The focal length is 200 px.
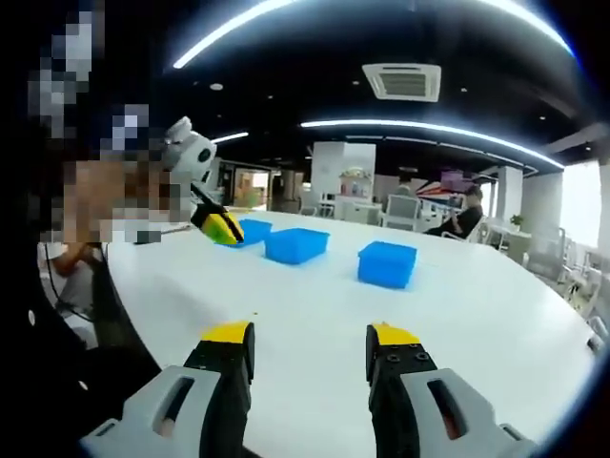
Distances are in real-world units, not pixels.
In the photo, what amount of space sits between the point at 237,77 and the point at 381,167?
3.723 meters

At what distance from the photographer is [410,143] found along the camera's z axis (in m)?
4.303

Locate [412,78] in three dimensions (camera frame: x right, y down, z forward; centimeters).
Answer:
(122.9, -183.7, 167.0)

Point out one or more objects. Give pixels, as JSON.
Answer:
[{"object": "table", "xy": [477, 315]}]

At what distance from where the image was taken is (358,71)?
77.26 inches

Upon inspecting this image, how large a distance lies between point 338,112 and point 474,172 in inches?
154.51

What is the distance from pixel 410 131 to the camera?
12.350 feet

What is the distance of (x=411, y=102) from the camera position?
7.986 feet

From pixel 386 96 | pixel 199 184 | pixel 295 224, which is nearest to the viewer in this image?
pixel 199 184

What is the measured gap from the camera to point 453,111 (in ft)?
7.304

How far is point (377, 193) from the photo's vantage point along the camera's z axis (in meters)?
4.580

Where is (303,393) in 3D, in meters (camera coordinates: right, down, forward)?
(-0.007, 0.152, 0.141)

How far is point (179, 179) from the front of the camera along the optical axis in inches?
8.76

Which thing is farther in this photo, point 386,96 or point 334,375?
point 386,96

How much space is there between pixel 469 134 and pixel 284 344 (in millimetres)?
4536

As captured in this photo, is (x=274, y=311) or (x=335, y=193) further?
(x=335, y=193)

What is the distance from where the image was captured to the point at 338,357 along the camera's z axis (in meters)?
0.194

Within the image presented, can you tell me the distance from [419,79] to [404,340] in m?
2.747
